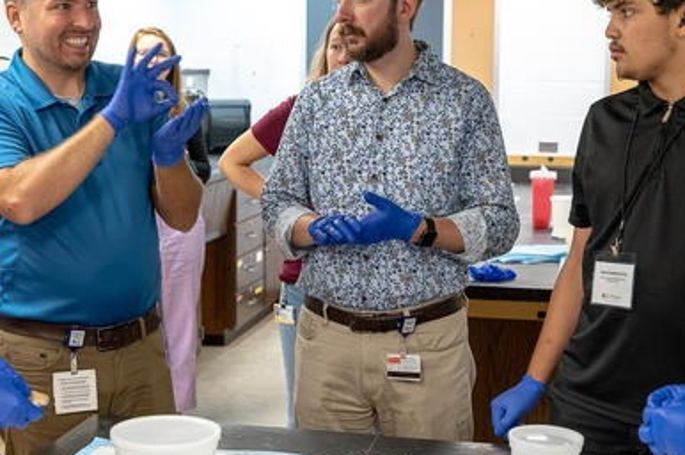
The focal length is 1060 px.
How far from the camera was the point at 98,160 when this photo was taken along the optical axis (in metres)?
2.27

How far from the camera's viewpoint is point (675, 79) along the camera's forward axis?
6.90ft

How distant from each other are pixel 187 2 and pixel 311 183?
18.8ft

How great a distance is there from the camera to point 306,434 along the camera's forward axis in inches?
75.2

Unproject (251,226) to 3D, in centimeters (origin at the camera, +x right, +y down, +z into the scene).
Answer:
(-52, 0, 605)

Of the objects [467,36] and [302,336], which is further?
[467,36]

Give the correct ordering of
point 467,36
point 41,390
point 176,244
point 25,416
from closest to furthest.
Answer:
1. point 25,416
2. point 41,390
3. point 176,244
4. point 467,36

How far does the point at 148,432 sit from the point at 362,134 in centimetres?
121

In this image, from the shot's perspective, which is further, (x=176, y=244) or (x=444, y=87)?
(x=176, y=244)

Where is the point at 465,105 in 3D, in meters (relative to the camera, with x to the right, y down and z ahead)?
(0.29, -0.29, 2.52)

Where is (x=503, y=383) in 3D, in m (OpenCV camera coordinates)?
(0.52, 0.51, 3.44)

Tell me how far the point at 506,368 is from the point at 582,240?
1241 mm

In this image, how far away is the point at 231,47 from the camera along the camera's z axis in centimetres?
793

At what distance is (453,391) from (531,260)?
127 centimetres

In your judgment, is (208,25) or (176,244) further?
(208,25)

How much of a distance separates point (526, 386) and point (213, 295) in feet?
12.7

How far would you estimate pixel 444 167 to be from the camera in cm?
249

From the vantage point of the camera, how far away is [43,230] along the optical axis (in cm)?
232

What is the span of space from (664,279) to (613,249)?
0.41 ft

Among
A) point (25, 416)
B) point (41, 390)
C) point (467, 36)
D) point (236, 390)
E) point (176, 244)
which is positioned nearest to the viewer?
point (25, 416)

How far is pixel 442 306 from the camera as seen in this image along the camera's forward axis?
2483 mm

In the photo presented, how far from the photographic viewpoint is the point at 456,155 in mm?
2515

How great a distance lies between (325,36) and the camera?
359 cm
